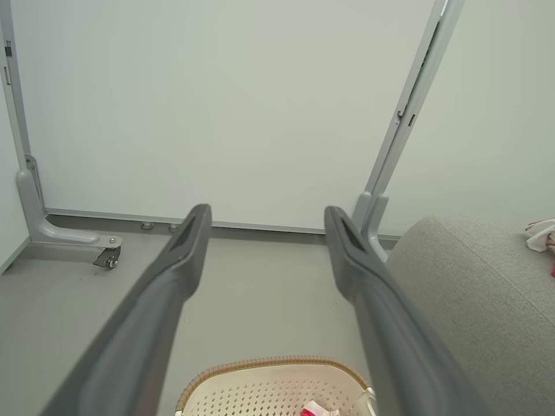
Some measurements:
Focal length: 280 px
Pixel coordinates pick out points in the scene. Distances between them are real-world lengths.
From point 97,88 to point 497,316 it is 0.911 metres.
From point 395,122 to point 326,342 it is 0.630 metres.
From point 543,184 to point 170,263 it is 1.426 metres.
Measured from the camera, point 326,342 is 0.688 metres away.
The distance from the camera to point 543,184 comes out to 1.067 metres.
From the viewpoint of this photo, point 170,263 is 0.075 metres away.
In this photo, of point 497,316 and point 395,122, the one closer to the camera is point 497,316.
